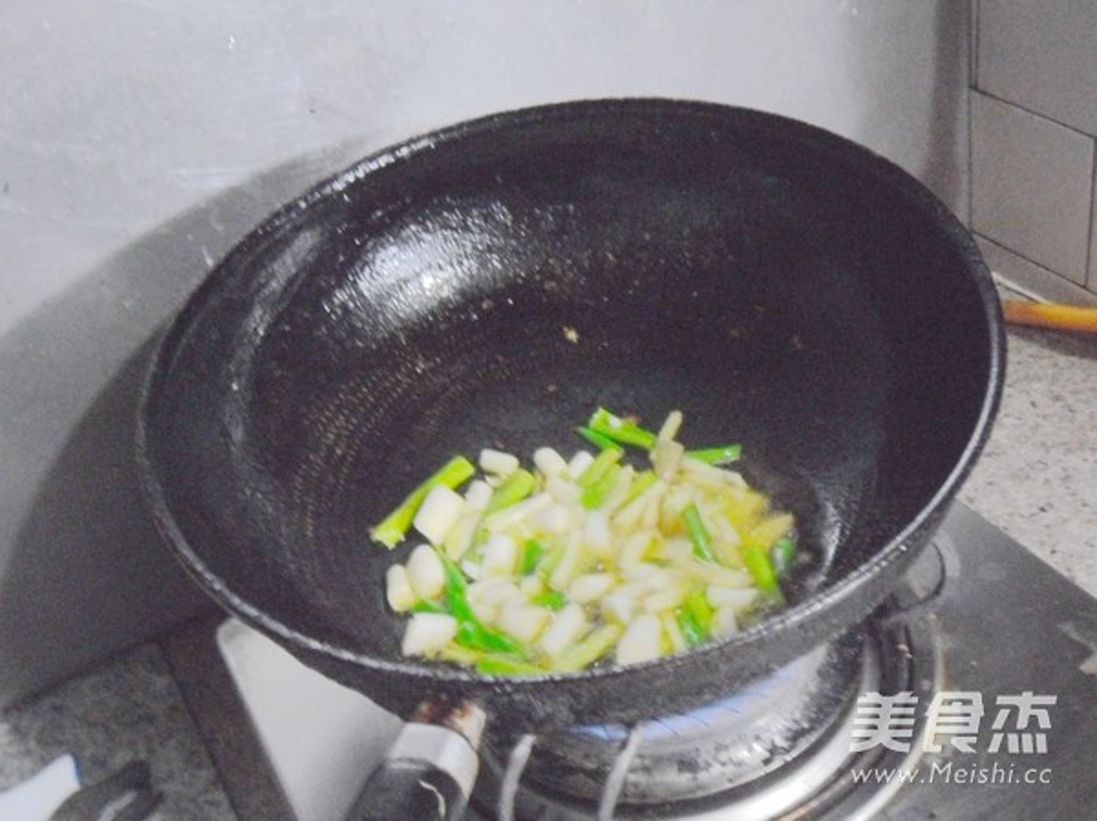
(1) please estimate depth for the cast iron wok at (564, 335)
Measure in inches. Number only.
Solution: 31.8
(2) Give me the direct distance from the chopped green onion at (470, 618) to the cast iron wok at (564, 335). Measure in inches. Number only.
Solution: 5.4
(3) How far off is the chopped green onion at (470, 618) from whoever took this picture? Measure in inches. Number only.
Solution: 28.9
